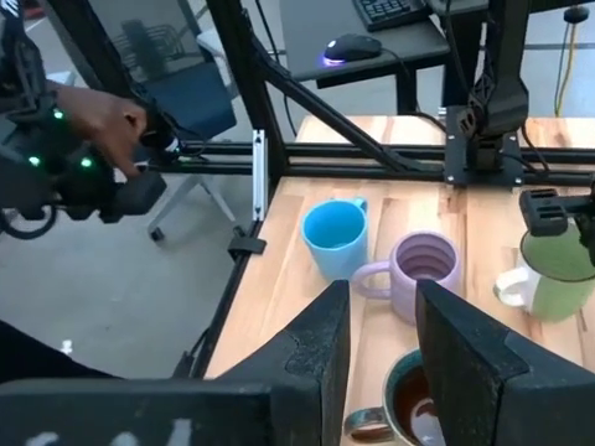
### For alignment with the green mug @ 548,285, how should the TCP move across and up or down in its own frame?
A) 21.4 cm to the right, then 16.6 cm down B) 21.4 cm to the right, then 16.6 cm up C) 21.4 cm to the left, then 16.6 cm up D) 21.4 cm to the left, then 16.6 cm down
A) 21.4 cm to the right, then 16.6 cm down

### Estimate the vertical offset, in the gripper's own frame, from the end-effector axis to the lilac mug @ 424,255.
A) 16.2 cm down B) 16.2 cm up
A) 16.2 cm down

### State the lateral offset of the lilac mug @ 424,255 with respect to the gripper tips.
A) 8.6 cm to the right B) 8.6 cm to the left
A) 8.6 cm to the right

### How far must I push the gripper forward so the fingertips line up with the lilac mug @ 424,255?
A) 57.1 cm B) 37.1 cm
B) 37.1 cm

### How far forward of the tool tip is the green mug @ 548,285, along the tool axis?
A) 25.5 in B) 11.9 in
B) 11.9 in

